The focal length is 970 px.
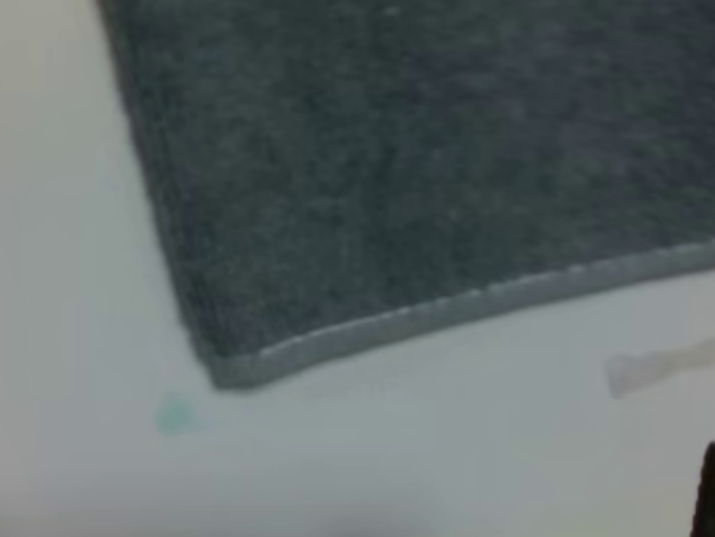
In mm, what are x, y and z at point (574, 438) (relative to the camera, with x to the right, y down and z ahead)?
(52, 41, 239)

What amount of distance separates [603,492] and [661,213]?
0.232 ft

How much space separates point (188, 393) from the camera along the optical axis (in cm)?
21.0

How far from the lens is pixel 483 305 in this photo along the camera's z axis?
0.220 m

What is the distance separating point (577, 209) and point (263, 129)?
72 mm

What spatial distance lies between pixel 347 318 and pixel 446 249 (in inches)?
1.03

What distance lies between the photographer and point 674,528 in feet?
0.828

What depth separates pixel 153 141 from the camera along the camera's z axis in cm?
19.3

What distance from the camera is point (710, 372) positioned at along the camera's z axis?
244mm

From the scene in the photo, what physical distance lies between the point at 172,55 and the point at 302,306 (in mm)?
58

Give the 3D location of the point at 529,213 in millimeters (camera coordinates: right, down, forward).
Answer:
(37, -12, 215)

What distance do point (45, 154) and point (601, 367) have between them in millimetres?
136

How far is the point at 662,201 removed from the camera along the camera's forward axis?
223 mm

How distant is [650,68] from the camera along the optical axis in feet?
0.703

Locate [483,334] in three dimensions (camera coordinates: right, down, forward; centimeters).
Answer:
(2.9, 1.5, 22.6)

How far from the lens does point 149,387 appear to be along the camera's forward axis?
20.8cm

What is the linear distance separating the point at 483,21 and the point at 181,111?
0.211ft

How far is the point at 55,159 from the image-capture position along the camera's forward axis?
0.629 feet
